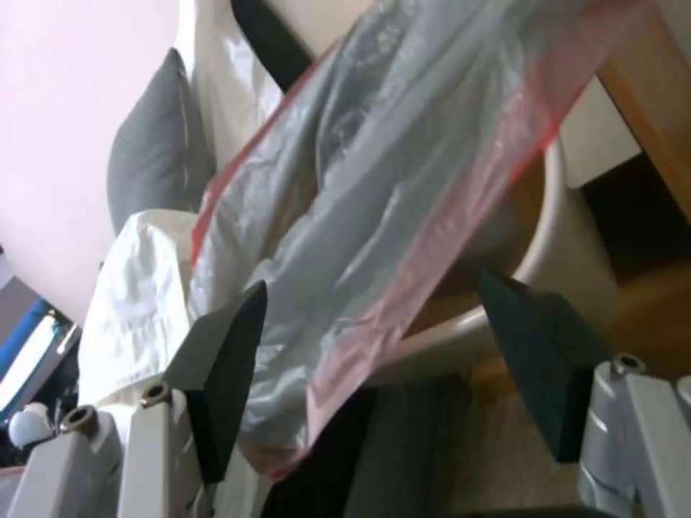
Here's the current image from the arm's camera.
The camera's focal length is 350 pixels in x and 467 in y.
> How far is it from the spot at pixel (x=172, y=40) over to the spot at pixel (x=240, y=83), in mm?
232
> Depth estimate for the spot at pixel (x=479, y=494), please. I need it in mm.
625
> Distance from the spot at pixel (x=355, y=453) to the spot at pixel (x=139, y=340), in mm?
359
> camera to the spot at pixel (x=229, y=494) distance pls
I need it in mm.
405
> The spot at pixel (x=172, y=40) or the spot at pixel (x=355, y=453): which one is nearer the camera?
spot at pixel (x=355, y=453)
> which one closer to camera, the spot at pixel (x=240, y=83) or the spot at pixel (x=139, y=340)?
spot at pixel (x=139, y=340)
